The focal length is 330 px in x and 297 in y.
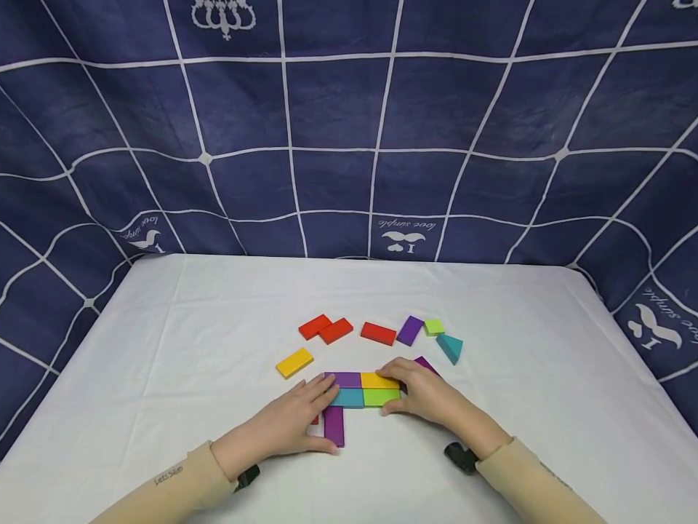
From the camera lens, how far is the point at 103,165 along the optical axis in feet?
1.825

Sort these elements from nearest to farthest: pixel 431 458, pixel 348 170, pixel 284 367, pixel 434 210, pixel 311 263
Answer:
pixel 431 458 → pixel 284 367 → pixel 348 170 → pixel 434 210 → pixel 311 263

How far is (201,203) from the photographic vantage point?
0.640 meters

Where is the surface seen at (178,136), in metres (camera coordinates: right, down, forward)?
(-0.272, -0.223, 0.505)

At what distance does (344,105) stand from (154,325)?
56.2 cm

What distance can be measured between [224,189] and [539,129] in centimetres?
53.0

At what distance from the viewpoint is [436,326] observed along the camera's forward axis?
64.4 cm

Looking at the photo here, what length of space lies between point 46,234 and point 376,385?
24.91 inches

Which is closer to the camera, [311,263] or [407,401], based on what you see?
[407,401]

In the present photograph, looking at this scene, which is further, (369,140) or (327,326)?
(327,326)

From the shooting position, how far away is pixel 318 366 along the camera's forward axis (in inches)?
22.39

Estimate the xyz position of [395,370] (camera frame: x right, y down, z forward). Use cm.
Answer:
(7.0, 18.5, 52.5)

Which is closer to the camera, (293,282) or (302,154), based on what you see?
(302,154)

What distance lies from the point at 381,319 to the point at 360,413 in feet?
0.625

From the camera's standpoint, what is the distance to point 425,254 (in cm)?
77.9

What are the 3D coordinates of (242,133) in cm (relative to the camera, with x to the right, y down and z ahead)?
(-18.2, -24.4, 55.3)

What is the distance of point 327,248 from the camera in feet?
2.664

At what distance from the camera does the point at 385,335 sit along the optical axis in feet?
2.051

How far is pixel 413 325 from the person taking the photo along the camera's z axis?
645 millimetres

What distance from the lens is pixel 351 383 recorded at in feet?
1.790

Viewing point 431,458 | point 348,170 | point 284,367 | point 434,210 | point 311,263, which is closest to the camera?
point 431,458

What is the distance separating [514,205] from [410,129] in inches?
9.83

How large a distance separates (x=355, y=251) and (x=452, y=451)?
1.565 ft
